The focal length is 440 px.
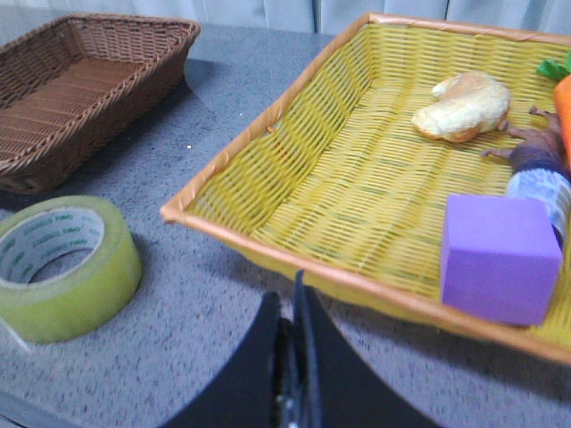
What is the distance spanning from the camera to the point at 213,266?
0.36 m

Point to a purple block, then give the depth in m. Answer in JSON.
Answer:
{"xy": [497, 257], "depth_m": 0.256}

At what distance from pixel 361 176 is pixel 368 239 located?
0.283 ft

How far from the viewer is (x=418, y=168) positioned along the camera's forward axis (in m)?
0.43

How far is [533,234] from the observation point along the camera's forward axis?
263 mm

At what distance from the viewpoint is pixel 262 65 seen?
635 mm

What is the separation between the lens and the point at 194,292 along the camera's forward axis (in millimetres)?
344

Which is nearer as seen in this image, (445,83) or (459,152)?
(459,152)

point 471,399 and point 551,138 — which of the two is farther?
point 551,138

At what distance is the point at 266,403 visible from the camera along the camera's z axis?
6.7cm

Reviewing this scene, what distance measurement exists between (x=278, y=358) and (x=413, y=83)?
51.0 centimetres

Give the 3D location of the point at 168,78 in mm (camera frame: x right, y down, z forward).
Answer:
(-146, -161, 564)

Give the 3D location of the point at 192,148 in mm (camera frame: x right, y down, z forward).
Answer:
(-101, -62, 490)

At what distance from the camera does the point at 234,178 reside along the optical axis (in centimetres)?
36.2

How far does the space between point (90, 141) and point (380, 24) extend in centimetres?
35.5

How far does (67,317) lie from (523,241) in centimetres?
29.9

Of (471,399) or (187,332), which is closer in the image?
(471,399)

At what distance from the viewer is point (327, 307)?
32.4 cm
